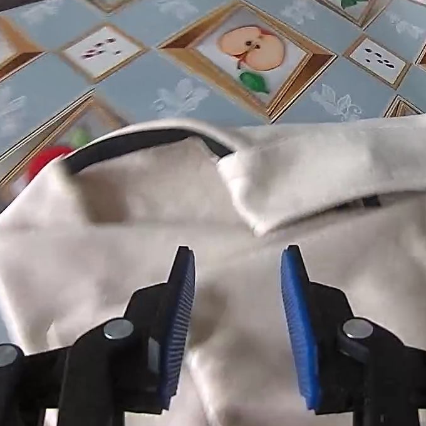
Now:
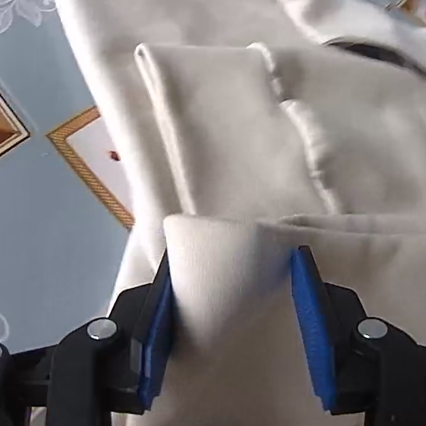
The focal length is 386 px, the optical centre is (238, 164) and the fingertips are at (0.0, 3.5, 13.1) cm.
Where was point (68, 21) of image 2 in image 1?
[2, 301]
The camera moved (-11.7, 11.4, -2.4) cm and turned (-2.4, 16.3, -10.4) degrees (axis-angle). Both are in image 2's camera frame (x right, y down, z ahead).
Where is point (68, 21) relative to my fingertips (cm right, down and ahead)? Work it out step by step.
Same point in image 1: (2, 301)
Lens distortion: too large to triangulate
Depth ≈ 16.5 cm
Right of the camera ≈ -8.2 cm
Down from the camera ≈ -6.9 cm
Offset = (right, down, depth) − fingertips = (-8.2, -6.9, 16.5) − (0.0, 3.5, 13.1) = (-8.2, -10.4, 3.4) cm
Is that point where the fingertips would close? no
